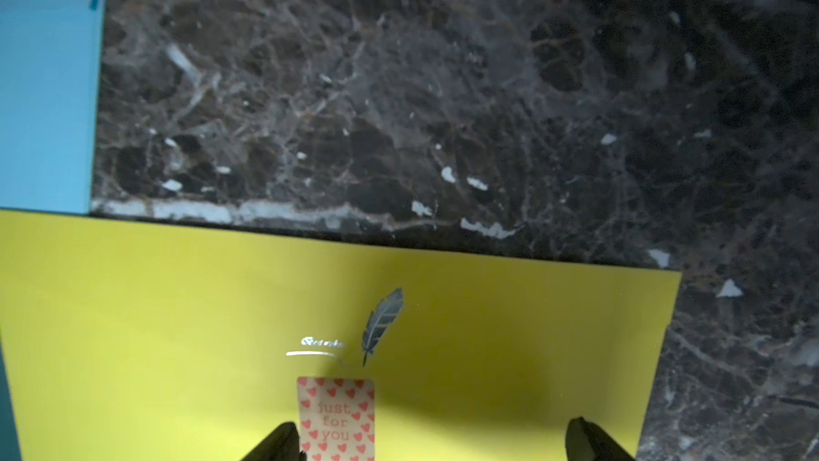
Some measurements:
Give the two-axis move, ignoring depth, that centers the gripper on the flat matte yellow envelope at (142, 357). Answer: Slide 10.1 centimeters left and 1.3 centimeters up.
How far must I push the gripper forward so the fingertips line up with the flat matte yellow envelope at (142, 357)? Answer: Around 1.7 centimeters to go.
